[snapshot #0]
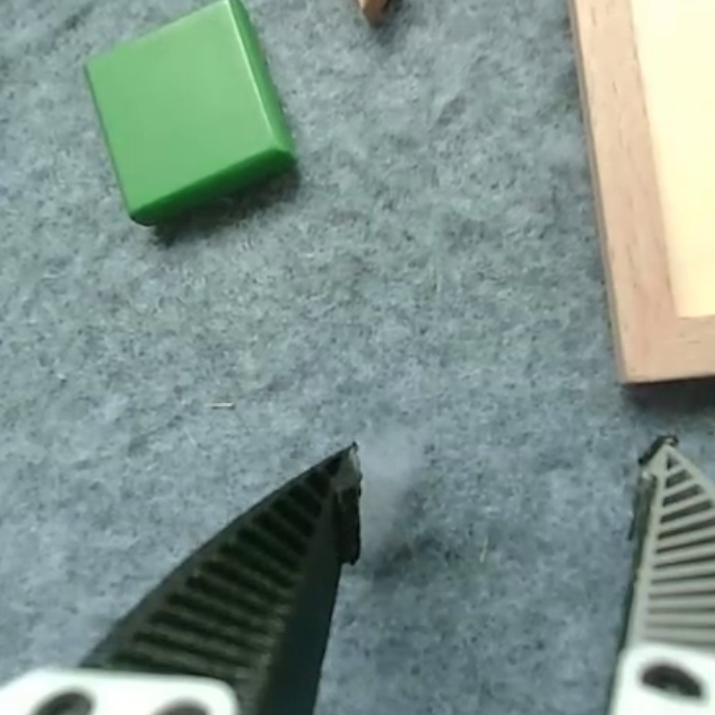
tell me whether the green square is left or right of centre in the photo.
left

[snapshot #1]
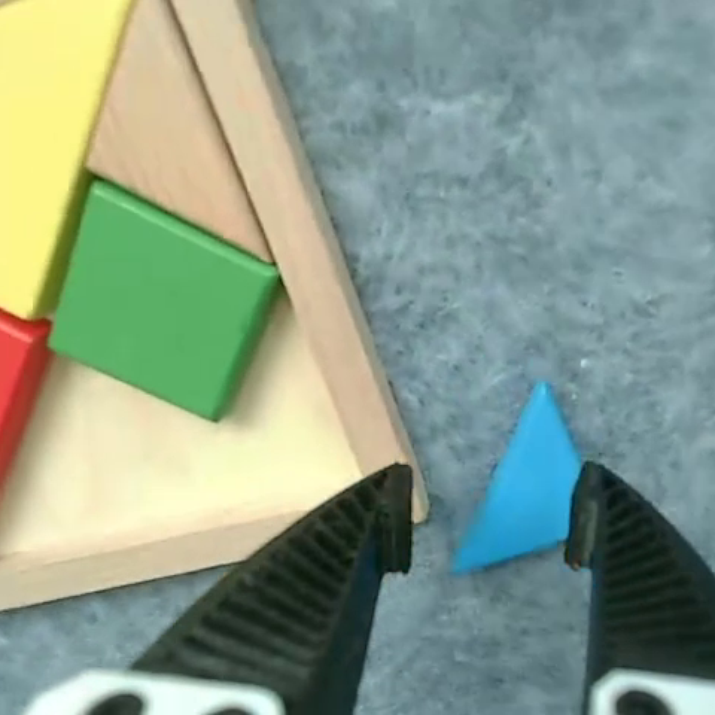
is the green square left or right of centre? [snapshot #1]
left

